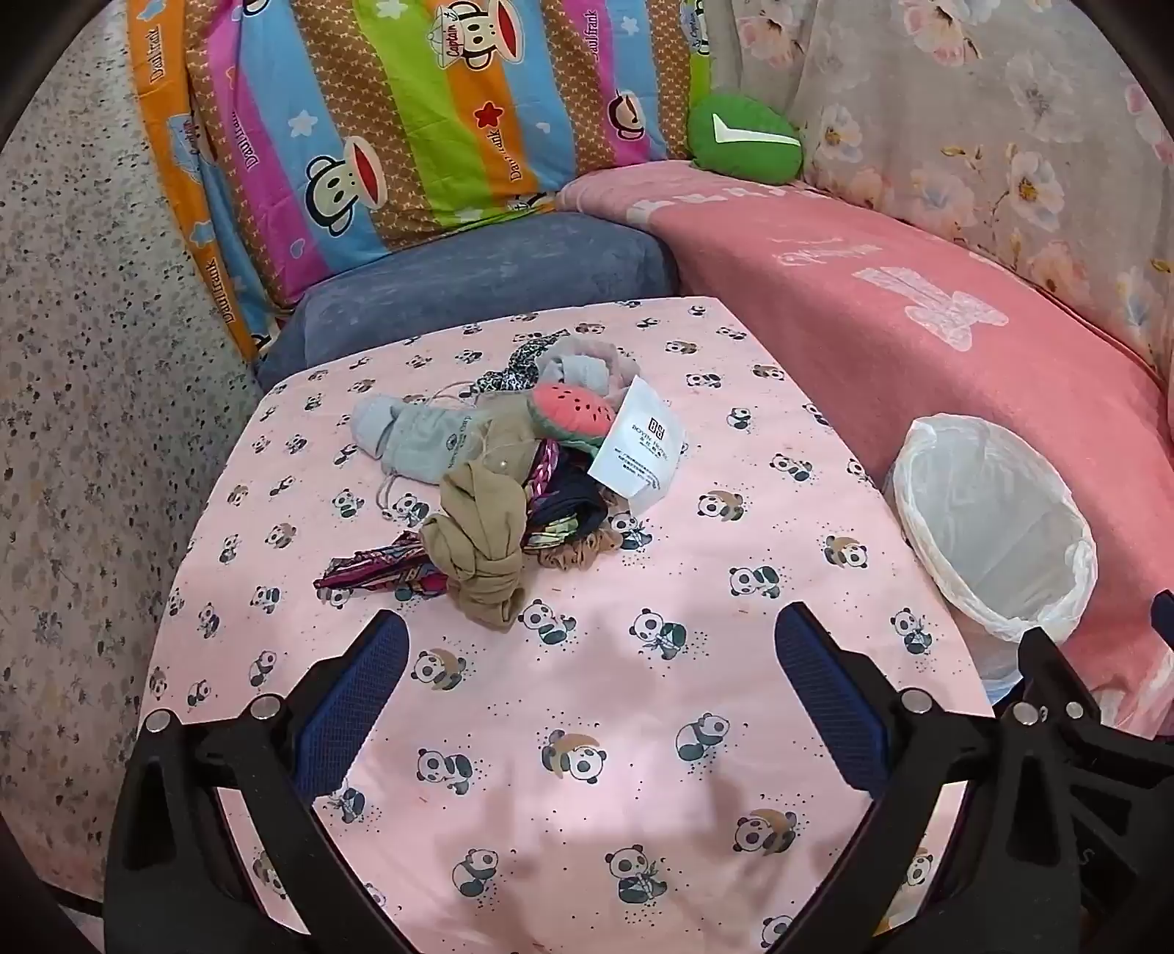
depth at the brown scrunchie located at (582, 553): 29.6 cm
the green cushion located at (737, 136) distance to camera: 97.8 cm
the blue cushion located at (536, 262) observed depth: 77.1 cm
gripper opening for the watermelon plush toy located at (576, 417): 5.9 cm
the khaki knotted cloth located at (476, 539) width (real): 5.6 cm
